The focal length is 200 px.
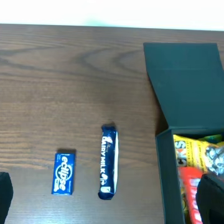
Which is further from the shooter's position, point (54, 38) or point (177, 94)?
point (54, 38)

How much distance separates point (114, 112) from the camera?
1.503ft

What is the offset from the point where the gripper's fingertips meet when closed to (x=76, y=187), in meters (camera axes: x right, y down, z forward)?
(-0.067, 0.118, 0.308)

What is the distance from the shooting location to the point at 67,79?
468 millimetres

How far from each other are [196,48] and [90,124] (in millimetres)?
342

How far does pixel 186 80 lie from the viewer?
47.8 cm

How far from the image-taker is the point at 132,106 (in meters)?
0.468

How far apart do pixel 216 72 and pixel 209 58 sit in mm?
44

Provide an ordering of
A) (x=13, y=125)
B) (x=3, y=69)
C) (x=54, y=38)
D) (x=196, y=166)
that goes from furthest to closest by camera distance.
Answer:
(x=54, y=38) → (x=3, y=69) → (x=13, y=125) → (x=196, y=166)

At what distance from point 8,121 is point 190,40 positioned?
49.1cm

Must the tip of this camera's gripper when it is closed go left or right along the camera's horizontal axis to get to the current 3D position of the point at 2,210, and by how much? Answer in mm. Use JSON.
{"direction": "left", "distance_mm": 43}

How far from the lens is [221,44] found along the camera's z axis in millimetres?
550

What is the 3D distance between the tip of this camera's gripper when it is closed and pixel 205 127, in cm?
34.2

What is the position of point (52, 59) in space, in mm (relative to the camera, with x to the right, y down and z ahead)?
(-144, -126, 478)

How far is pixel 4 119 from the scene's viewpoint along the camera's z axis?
424 mm

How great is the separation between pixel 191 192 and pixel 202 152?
0.081m

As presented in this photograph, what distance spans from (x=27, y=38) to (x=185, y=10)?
392mm

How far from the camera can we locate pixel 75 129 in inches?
17.19

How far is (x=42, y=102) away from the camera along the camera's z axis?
1.460 feet

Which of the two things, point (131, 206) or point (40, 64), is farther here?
point (40, 64)

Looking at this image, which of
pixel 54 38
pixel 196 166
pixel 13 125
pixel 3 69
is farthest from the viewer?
pixel 54 38

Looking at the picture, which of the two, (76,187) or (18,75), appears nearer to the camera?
(76,187)

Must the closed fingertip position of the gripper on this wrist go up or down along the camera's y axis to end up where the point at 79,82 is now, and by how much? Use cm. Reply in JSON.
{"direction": "up", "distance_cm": 10.3}

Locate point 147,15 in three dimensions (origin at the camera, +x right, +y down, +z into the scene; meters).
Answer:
(0.088, -0.240, 0.503)

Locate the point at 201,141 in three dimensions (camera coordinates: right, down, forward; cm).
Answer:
(17.6, 5.8, 40.6)

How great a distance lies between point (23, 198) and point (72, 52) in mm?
341

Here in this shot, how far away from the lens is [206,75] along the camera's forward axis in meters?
0.499
